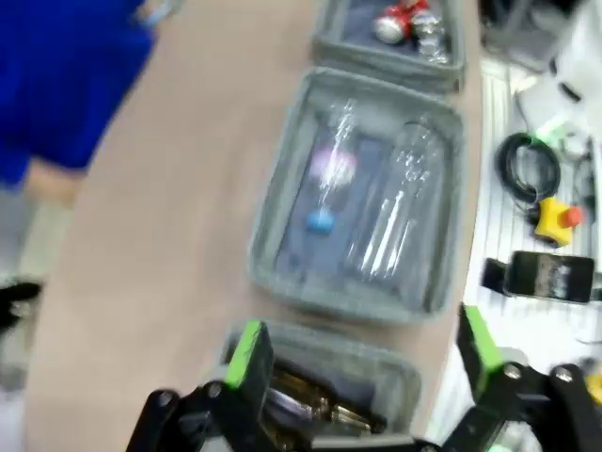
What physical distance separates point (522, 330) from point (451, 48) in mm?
528

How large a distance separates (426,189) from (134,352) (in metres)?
0.463

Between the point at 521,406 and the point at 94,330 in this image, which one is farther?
the point at 94,330

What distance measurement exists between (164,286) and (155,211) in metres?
0.109

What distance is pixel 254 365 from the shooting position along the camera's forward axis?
0.112 m

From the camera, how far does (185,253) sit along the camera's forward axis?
0.445 m

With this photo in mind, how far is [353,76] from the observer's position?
0.399 metres

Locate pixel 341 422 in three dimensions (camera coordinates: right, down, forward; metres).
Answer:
(0.047, 0.220, 0.349)

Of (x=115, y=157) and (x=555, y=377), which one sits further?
(x=115, y=157)

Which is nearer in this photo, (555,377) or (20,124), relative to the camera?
(555,377)

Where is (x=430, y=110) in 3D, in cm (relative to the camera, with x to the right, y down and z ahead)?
(17.4, -16.2, 41.8)

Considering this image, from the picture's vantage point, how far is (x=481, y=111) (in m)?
0.493

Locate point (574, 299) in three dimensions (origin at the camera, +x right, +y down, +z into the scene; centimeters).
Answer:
(42.9, 10.8, 40.5)

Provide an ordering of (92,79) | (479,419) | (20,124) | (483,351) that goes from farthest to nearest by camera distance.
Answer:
(92,79) → (20,124) → (483,351) → (479,419)

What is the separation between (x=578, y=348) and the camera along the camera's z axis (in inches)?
20.54

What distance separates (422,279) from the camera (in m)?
0.403

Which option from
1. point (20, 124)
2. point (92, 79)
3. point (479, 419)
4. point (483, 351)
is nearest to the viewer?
point (479, 419)

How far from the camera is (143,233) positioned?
452mm

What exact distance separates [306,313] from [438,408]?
1.089ft

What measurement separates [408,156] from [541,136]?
1.337 ft

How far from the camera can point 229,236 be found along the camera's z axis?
45.0 centimetres

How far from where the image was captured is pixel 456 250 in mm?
354

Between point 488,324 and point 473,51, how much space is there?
1.677 feet
